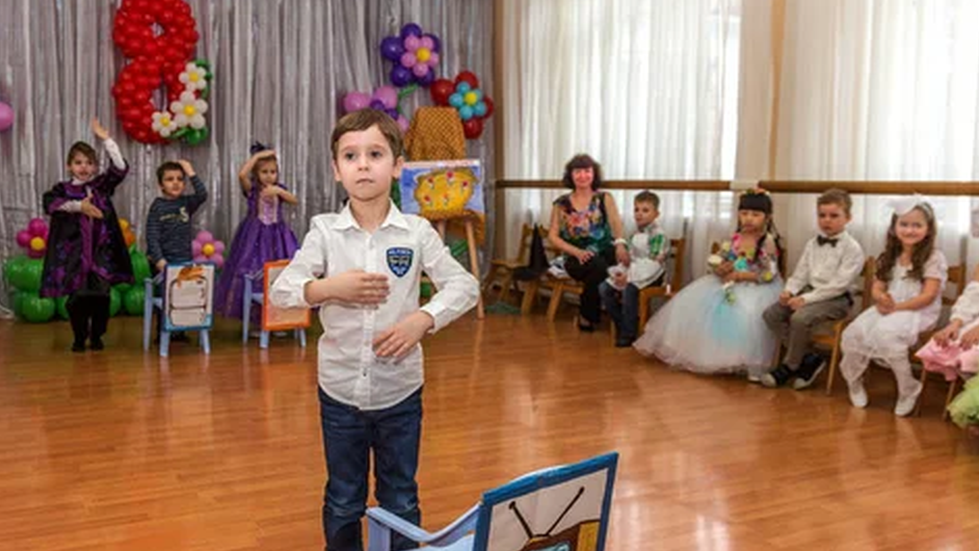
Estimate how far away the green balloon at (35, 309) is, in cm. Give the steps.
Endpoints: (15, 307), (56, 307)
True size ≈ 28.8 cm
Apparent size = 56 - 15 = 41 px
Focal length ≈ 1020 px
Distance from the camera = focal length * true size / apparent size = 1020 * 28.8 / 41 = 716.5 cm
